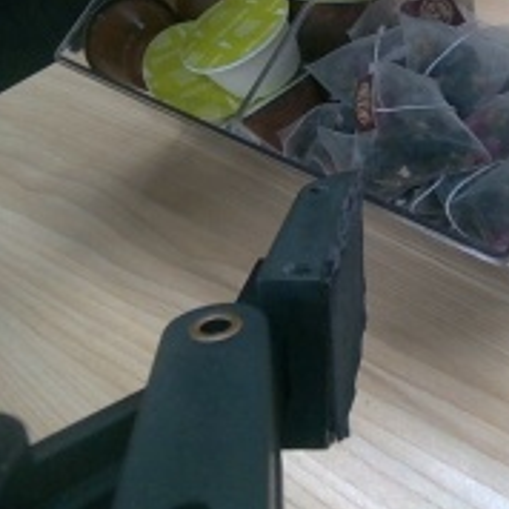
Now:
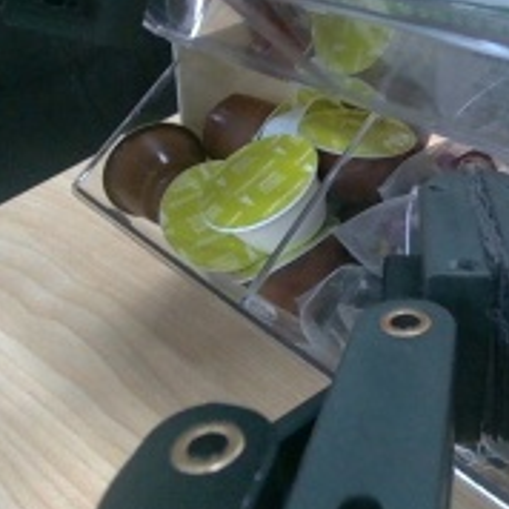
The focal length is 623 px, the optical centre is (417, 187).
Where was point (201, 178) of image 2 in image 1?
[178, 37]
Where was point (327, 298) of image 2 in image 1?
[306, 134]
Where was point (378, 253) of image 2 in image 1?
[350, 93]
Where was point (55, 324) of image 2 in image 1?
[51, 196]
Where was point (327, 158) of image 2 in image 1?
[296, 3]
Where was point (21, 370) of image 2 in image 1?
[24, 235]
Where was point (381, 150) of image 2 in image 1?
out of view
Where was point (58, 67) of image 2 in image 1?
out of view
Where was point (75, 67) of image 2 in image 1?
out of view
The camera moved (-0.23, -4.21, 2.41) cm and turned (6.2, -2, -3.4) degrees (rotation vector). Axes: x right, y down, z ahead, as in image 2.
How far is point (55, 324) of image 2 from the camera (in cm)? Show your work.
In image 1: (51, 196)
Lens distortion: small
Corrected for the turn = (51, 196) rotated by (-6.2, 2, 3.4) degrees = (76, 242)
Disparity in y = 242 - 324 = -82 px
Pixels from centre = 242 - 187 = 55 px
Depth = (focal length * move down - pixels from centre * move ahead) / disparity = (623 * (-4.21) - 55 * 2.41) / (-82) = (-2622.83 - 132.55) / (-82) = -2755.38 / (-82) = 33.6 cm
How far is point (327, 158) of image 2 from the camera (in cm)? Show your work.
In image 1: (296, 3)
Lens distortion: small
Corrected for the turn = (296, 3) rotated by (-6.2, 2, 3.4) degrees = (330, 69)
Disparity in y = 69 - 158 = -89 px
Pixels from centre = 69 - 187 = -118 px
Depth = (focal length * move down - pixels from centre * move ahead) / disparity = (623 * (-4.21) - (-118) * 2.41) / (-89) = (-2622.83 - (-284.38)) / (-89) = -2338.45 / (-89) = 26.3 cm
